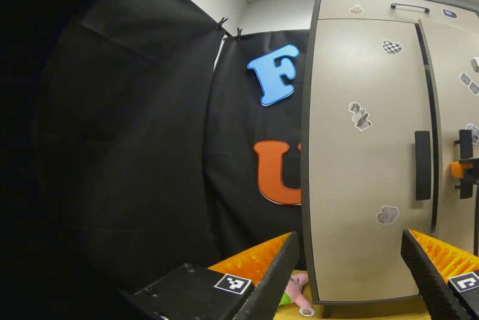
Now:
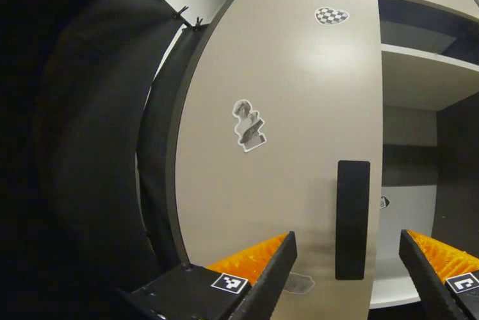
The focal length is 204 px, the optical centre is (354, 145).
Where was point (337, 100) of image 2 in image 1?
[406, 102]
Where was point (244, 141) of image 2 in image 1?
[358, 126]
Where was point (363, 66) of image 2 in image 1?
[419, 87]
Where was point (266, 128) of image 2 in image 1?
[371, 118]
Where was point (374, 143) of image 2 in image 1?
[428, 125]
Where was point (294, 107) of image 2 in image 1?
[385, 106]
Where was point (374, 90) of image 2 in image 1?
[424, 96]
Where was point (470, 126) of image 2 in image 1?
out of view
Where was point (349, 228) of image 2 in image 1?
[422, 168]
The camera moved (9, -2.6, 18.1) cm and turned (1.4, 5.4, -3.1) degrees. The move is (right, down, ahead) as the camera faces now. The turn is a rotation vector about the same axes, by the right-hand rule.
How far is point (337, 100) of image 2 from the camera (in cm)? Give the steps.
In image 1: (406, 102)
Lens distortion: too large to triangulate
Depth by eye ≈ 21.5 cm
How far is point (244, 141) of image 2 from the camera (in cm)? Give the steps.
In image 1: (358, 126)
Lens distortion: too large to triangulate
Depth by eye ≈ 19.2 cm
